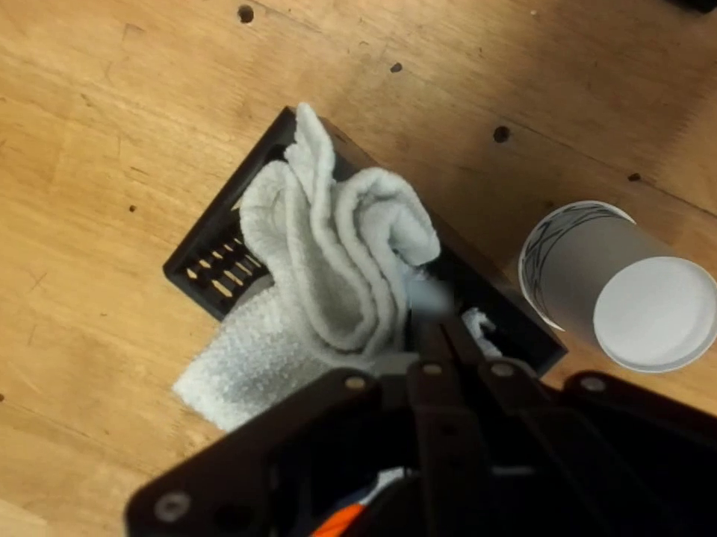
Pixel (x=713, y=331) is at a depth of 23.4 centimetres.
Pixel (x=279, y=413) is at a depth of 10.9 centimetres.
Pixel (x=698, y=22) is at a depth of 29.1 centimetres.
